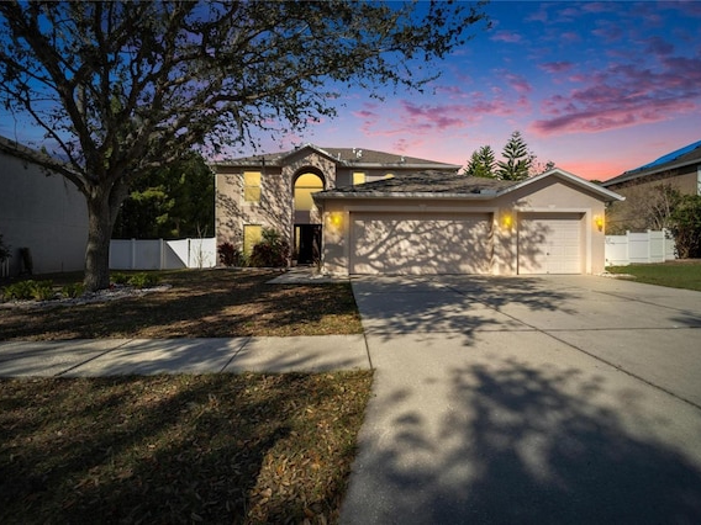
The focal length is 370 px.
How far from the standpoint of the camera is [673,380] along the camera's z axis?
11.1 ft

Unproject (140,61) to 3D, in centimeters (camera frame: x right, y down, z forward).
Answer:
(-424, -408, 757)

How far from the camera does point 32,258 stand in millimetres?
15238

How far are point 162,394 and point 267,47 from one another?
22.8 ft

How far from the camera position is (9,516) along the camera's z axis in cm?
196

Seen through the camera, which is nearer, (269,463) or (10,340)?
(269,463)

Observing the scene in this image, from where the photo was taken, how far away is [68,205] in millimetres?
17606

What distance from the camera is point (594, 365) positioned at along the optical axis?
12.4 feet

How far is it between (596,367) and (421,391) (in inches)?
76.3

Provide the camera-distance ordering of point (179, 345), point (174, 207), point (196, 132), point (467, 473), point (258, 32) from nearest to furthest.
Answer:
1. point (467, 473)
2. point (179, 345)
3. point (258, 32)
4. point (196, 132)
5. point (174, 207)

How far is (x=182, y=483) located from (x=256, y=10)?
7457mm

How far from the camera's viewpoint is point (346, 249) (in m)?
13.1

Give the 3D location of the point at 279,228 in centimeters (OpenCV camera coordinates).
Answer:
(-356, -171, 1869)

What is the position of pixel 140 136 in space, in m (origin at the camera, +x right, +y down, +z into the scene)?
(-4.75, -2.86, 8.47)

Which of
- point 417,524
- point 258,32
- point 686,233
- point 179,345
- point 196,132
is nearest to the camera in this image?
point 417,524

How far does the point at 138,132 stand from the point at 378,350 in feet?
27.4

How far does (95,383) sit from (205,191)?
97.4 ft

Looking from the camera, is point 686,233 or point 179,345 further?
point 686,233

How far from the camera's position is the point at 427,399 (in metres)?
3.10

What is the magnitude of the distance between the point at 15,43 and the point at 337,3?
615cm

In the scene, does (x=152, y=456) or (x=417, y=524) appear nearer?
(x=417, y=524)

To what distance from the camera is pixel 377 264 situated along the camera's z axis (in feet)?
43.5

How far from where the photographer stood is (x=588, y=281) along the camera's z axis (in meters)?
10.8
